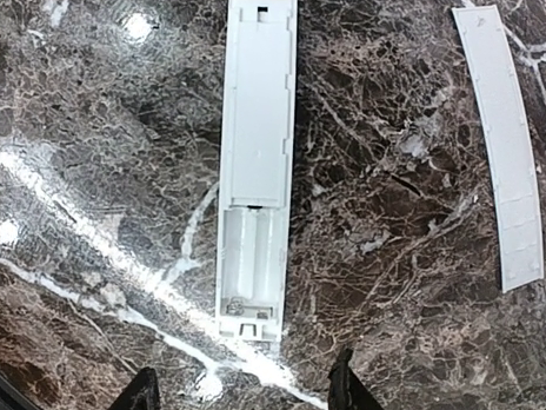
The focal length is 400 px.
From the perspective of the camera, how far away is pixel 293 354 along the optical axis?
192 millimetres

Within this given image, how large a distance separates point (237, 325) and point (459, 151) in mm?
134

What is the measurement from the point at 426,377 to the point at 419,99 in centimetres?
14.5

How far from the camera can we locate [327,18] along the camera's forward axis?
0.178 metres

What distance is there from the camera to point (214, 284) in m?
0.187

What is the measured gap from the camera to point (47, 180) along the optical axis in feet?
0.593

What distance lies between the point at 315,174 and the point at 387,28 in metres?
0.080

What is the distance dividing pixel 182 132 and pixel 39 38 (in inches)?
3.81

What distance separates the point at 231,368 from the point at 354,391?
0.124m

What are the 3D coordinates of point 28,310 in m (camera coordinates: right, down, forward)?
(-0.131, 0.059, 0.187)

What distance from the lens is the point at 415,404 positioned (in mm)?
197

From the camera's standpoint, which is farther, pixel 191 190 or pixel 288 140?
pixel 191 190

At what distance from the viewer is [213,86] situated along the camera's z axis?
7.06 inches

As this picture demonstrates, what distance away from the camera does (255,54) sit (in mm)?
155

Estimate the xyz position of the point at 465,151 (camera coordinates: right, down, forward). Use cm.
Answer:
(9.6, -2.5, 18.5)

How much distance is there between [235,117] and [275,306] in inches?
3.19

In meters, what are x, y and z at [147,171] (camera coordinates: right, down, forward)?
(-0.059, -0.015, 0.182)

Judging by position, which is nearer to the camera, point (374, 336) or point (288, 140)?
point (288, 140)

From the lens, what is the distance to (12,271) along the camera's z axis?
18.5 centimetres

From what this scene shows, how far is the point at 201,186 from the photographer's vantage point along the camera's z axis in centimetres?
18.3
